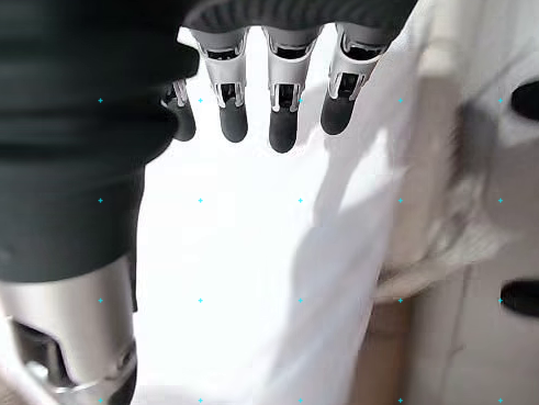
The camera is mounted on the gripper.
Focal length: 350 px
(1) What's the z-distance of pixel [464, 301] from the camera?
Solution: Around 26.3 inches.
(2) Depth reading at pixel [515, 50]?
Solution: Around 21.4 inches.
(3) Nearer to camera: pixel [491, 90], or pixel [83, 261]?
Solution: Pixel [83, 261].
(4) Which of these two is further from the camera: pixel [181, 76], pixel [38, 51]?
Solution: Pixel [181, 76].
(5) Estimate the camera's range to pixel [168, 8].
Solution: Around 2.1 inches.
